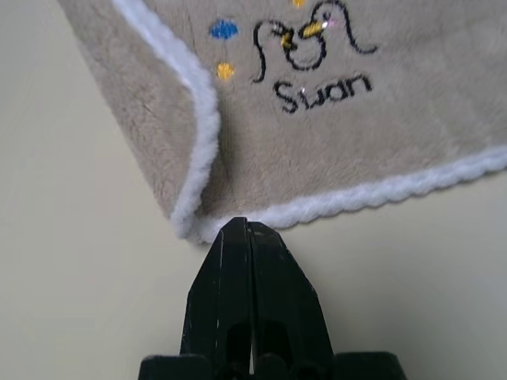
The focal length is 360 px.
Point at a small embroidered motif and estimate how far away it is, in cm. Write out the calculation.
Location: (224, 29)
Edge pixels: (210, 28), (237, 31)
Span in pixels = sqrt((237 - 210)^2 + (31 - 28)^2) = 27 px
Physical span: about 1.2 cm
Distance = focal length * physical span / span in pixels = 360 * 1.2 / 27 = 16.0 cm
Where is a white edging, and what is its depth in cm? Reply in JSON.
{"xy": [170, 50], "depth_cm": 13.9}
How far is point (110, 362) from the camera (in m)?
0.139
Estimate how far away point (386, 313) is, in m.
0.138
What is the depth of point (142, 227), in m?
0.147
